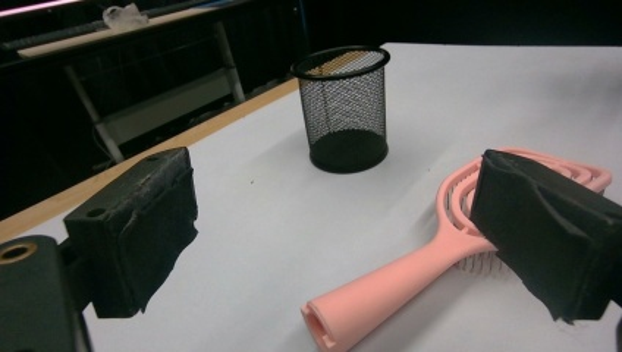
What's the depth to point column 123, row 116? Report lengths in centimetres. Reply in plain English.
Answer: In this image, the depth of point column 123, row 116 is roughly 158.5 centimetres.
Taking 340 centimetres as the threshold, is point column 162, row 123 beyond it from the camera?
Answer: No
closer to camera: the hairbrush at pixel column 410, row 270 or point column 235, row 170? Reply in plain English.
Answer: Looking at the hairbrush at pixel column 410, row 270 and point column 235, row 170, the camera sits closer to the hairbrush at pixel column 410, row 270.
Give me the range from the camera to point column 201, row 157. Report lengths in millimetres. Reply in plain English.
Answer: The distance from the camera to point column 201, row 157 is 393 millimetres.
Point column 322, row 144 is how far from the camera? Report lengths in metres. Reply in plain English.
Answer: Point column 322, row 144 appears at a camera distance of 0.316 metres.
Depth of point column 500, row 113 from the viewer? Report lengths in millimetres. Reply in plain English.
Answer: The distance from the camera to point column 500, row 113 is 371 millimetres.
